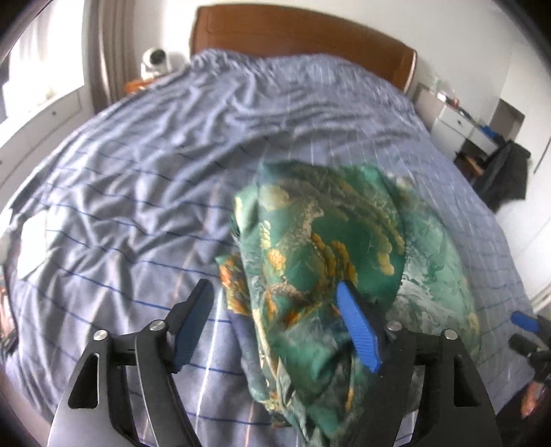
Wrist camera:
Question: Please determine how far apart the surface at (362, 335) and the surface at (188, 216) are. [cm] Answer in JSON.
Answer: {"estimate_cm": 24.2}

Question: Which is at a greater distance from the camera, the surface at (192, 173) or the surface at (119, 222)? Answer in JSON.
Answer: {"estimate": "surface at (192, 173)"}

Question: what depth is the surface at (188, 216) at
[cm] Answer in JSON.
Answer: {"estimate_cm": 25.7}

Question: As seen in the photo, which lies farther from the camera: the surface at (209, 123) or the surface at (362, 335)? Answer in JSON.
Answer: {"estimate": "surface at (209, 123)"}

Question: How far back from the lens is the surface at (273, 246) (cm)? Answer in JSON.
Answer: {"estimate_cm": 12.3}

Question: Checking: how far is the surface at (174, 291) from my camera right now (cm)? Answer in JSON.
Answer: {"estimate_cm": 19.4}

